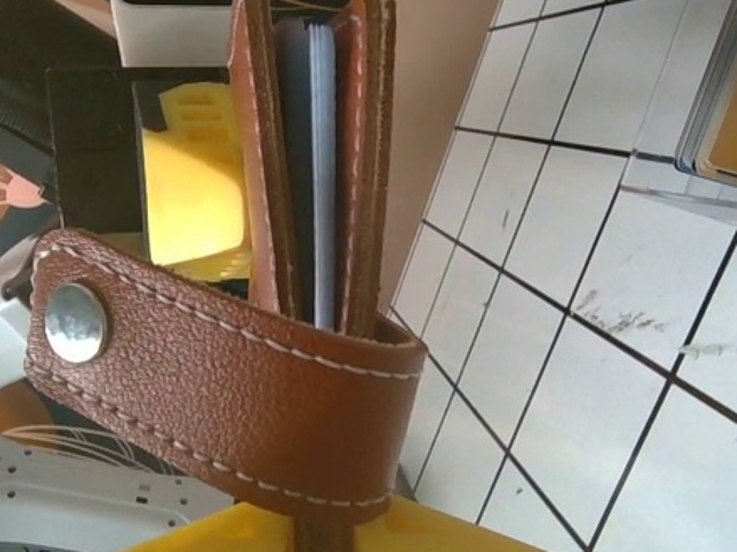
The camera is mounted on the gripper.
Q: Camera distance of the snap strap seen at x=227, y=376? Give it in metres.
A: 0.070 metres.
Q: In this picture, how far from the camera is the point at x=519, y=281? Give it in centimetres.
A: 48.7 centimetres.
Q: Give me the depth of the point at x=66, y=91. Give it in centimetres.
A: 19.3 centimetres.
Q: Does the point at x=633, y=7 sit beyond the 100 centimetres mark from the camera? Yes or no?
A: No.
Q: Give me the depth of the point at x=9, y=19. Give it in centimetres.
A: 25.3 centimetres.
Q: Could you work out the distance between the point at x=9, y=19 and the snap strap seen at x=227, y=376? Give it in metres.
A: 0.250 metres.
